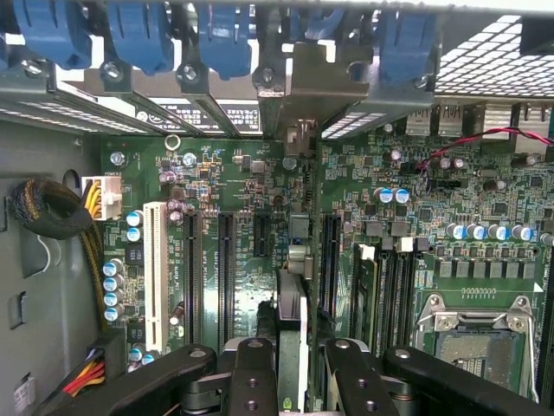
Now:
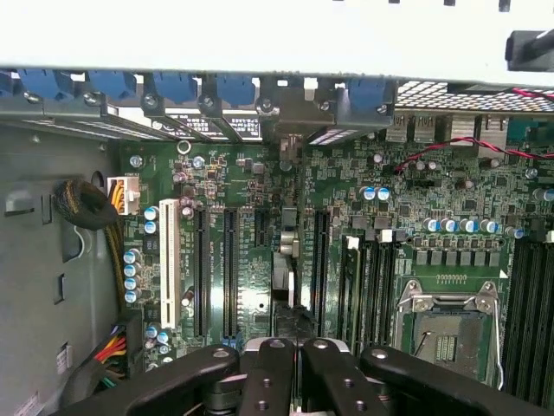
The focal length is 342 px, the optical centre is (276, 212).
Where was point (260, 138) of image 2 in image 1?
[261, 131]
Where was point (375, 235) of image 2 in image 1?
[393, 243]
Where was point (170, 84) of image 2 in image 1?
[135, 44]
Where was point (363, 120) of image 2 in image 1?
[395, 97]
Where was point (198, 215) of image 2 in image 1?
[189, 220]
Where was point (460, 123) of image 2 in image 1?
[494, 113]
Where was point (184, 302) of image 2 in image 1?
[173, 320]
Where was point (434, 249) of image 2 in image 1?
[459, 259]
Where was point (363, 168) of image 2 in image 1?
[379, 166]
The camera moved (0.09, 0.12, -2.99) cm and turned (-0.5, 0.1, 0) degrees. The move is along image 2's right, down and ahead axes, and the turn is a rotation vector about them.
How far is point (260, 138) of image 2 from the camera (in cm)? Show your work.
Match in image 1: (261, 131)
Lens distortion: small
Without the rotation = (261, 131) rotated by (0.5, -0.1, 0) degrees = (260, 128)
Parallax in y = 128 - 138 = -10 px
Pixels from centre = 128 - 212 = -84 px
Depth = (focal length * move down - pixels from centre * move ahead) / parallax = (342 * 0.12 - (-84) * (-2.99)) / (-10) = (41.04 - 251.16) / (-10) = -210.12 / (-10) = 21.0 cm
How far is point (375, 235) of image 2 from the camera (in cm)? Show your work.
Match in image 1: (393, 243)
Lens distortion: small
Without the rotation = (393, 243) rotated by (0.5, -0.1, 0) degrees = (392, 240)
Parallax in x = 392 - 375 = 17 px
Pixels from centre = 392 - 276 = 116 px
Depth = (focal length * move right - pixels from centre * move ahead) / parallax = (342 * 0.09 - 116 * (-2.99)) / 17 = (30.78 - (-346.84)) / 17 = 377.62 / 17 = 22.2 cm
